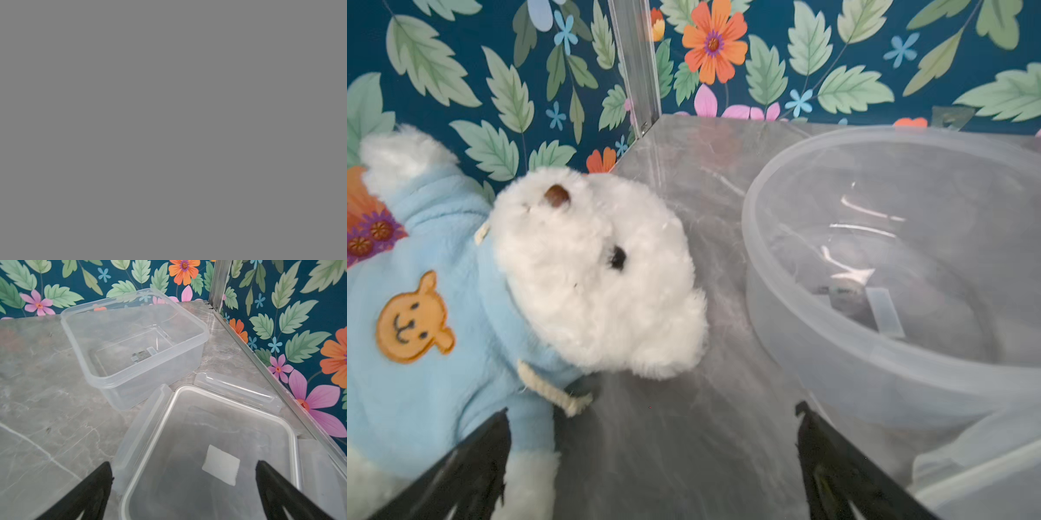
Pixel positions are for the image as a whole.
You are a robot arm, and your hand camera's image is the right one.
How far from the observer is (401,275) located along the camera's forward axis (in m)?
0.132

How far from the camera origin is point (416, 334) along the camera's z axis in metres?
0.125

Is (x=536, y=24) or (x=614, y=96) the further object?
(x=614, y=96)

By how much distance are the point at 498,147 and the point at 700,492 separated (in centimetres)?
32.6

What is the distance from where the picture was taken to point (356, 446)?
0.120 m

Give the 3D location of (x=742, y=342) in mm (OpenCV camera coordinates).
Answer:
(31, 52, 200)

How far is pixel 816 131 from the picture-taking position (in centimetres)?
38.3

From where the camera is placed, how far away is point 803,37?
0.361 meters

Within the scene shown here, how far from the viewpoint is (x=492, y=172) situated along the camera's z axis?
27.6 cm

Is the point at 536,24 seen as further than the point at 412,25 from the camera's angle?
Yes

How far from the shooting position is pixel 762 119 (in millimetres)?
435

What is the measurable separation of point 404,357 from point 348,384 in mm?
27

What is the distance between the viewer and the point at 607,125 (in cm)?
42.2

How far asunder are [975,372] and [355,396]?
0.848ft

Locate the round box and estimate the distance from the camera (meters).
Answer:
(909, 279), 0.223 meters

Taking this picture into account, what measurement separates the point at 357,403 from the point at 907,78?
527 mm

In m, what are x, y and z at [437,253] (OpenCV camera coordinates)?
(-0.132, -0.003, 0.134)

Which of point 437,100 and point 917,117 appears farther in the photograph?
point 917,117
